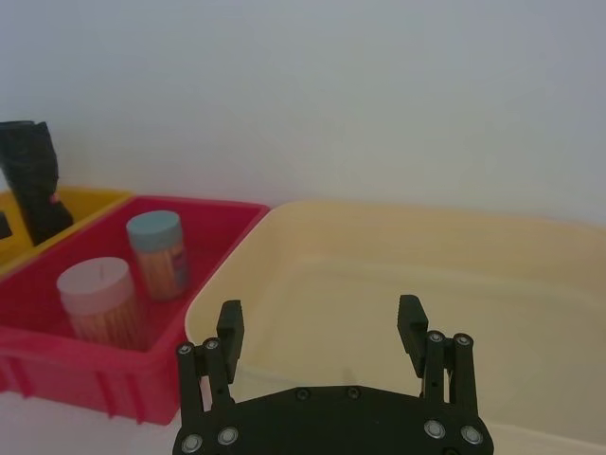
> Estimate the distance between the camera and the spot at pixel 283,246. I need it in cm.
40.5cm from the camera.
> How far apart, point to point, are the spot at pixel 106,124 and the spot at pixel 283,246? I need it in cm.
They're about 28.9cm apart.
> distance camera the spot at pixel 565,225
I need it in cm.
It's roughly 34.2cm from the lens.
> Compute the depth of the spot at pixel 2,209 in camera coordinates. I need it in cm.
The depth is 43.7cm.
